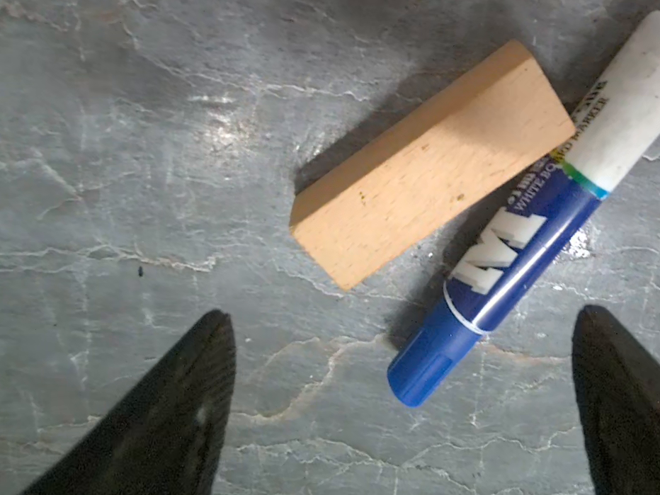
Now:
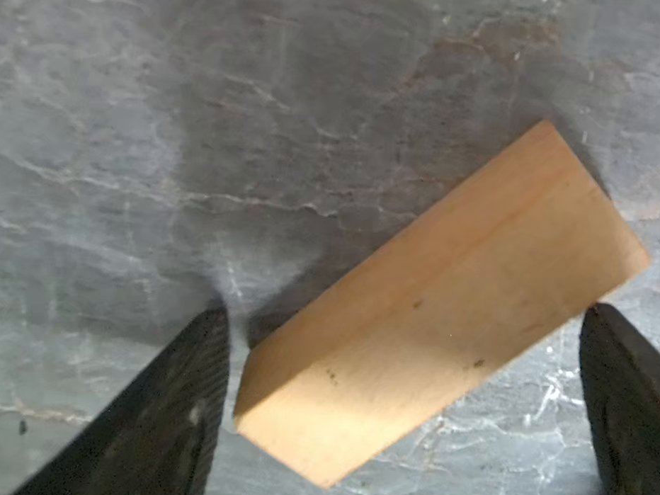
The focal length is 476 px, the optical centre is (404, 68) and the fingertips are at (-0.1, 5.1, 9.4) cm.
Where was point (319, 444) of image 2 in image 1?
[347, 252]
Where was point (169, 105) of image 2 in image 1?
[258, 20]
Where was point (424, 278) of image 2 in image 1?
[427, 128]
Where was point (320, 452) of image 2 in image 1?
[347, 258]
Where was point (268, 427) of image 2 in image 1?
[313, 235]
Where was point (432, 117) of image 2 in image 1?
[431, 27]
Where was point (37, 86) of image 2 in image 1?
[172, 8]
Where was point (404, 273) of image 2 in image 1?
[413, 129]
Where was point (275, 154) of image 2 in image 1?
[327, 55]
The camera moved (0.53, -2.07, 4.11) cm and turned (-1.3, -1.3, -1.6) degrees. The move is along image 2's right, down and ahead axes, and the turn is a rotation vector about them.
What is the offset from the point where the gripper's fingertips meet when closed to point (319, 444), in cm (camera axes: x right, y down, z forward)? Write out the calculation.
Same point in image 1: (347, 252)
Lens distortion: small
With the camera's turn undone = (347, 252) rotated by (1.3, 1.3, 1.6) degrees = (353, 238)
Parallax in y = 238 - 444 = -206 px
Pixels from centre = 238 - 68 = 170 px
Depth = (focal length * move down - pixels from centre * move ahead) / parallax = (476 * (-2.07) - 170 * 4.11) / (-206) = (-985.32 - 698.7) / (-206) = -1684.02 / (-206) = 8.2 cm
Right of the camera ~ -1.5 cm
Down from the camera ~ 6.0 cm
From the fingertips = (right, down, depth) - fingertips = (-1.5, 6.0, 8.2) - (-0.1, 5.1, 9.4) = (-1.4, 0.9, -1.2) cm
Would closing now pinch that exact spot? yes
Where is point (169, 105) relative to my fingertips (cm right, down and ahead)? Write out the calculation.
Same point in image 1: (258, 20)
Lens distortion: small
With the camera's turn undone = (258, 20) rotated by (1.3, 1.3, 1.6) degrees = (271, 6)
Parallax in x = 271 - 169 = 102 px
Pixels from centre = 271 - 404 = -133 px
Depth = (focal length * move right - pixels from centre * move ahead) / parallax = (476 * 0.53 - (-133) * 4.11) / 102 = (252.28 - (-546.63)) / 102 = 798.91 / 102 = 7.8 cm
Right of the camera = (x - centre x) * depth / focal length = (169 - 404) * 7.8 / 476 = -3.9 cm
Down from the camera = (y - centre y) * depth / focal length = (105 - 68) * 7.8 / 476 = 0.6 cm
From the fingertips = (right, down, depth) - fingertips = (-3.9, 0.6, 7.8) - (-0.1, 5.1, 9.4) = (-3.8, -4.5, -1.6) cm
Would closing now pinch that exact spot? no
